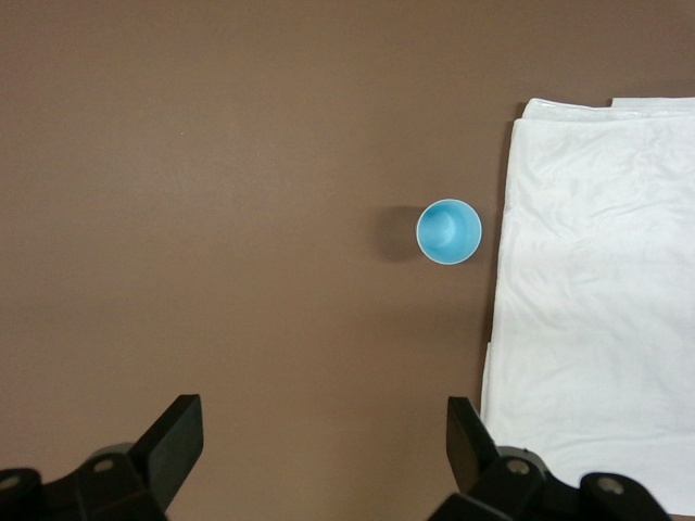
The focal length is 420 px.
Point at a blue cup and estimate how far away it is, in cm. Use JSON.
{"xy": [450, 228], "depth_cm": 56.9}
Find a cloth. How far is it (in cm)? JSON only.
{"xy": [590, 375], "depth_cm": 58.7}
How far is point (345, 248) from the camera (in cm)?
58.1
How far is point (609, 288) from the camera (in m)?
0.575
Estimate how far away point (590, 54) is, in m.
0.547
